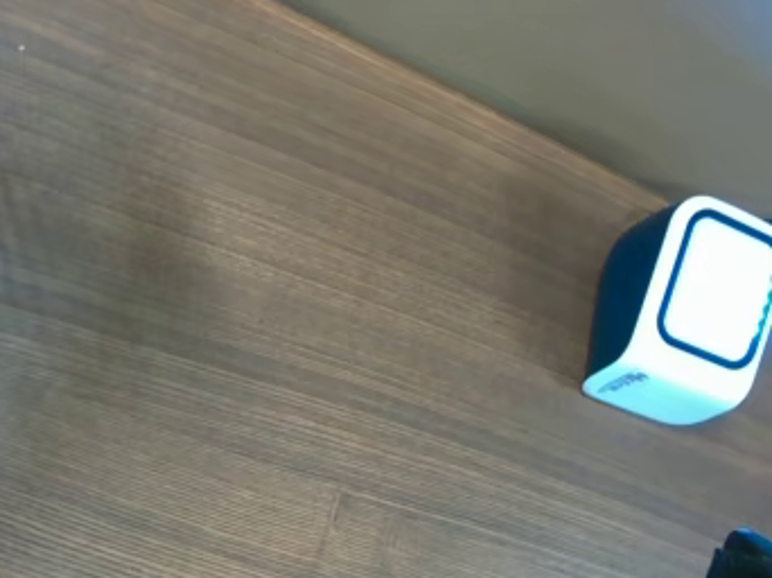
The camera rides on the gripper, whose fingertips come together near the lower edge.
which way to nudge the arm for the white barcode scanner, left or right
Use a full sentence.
For alignment with the white barcode scanner, the direction of travel is right.

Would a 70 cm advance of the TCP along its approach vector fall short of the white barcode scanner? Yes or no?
no

